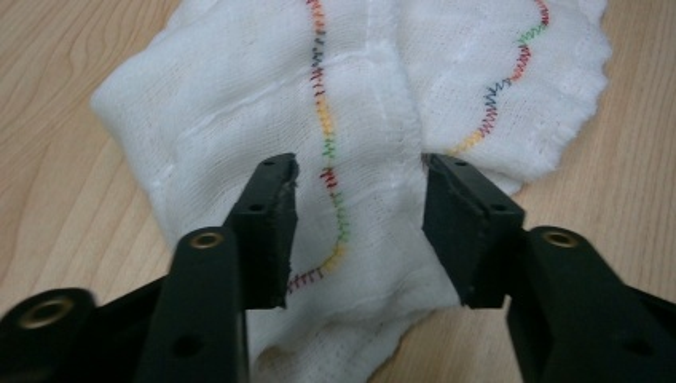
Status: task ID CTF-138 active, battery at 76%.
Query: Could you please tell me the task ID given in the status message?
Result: The task ID is CTF-138.
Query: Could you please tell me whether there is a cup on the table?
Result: No, there is no cup in view on the table.
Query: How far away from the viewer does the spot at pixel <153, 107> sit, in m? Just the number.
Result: 0.102
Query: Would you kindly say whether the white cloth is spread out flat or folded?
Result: The white cloth is folded over on itself.
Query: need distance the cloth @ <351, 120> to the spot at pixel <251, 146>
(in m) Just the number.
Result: 0.032
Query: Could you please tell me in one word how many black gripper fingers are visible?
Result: Two
